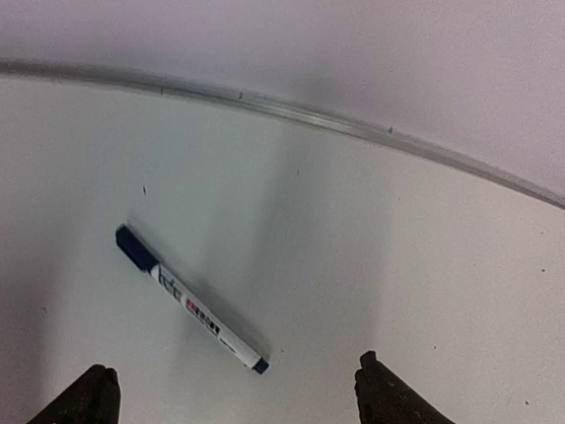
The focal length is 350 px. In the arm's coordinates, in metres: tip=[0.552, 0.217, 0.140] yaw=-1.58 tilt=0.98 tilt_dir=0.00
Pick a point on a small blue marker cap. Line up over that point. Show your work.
Small blue marker cap: at (127, 239)
Where the gripper would land: (239, 387)
Gap right in the image: about -0.081 m
Gap up in the image: about 0.100 m
Image right, in the arm's axes = (cos(yaw), sin(yaw)) = (cos(-1.58), sin(-1.58)) = (-0.009, -1.000)
Image up, in the arm's axes = (-sin(yaw), cos(yaw)) = (1.000, -0.009)
Move = gap right * image right + gap up * image up = -0.081 * (-0.009, -1.000) + 0.100 * (1.000, -0.009) = (0.101, 0.080) m
Target = tip + move = (0.552, 0.217) + (0.101, 0.080) = (0.653, 0.297) m
Length of the move = sqrt(0.101^2 + 0.080^2) = 0.129 m
Lined up already (within 0.02 m)? 0.129 >= 0.02, so no
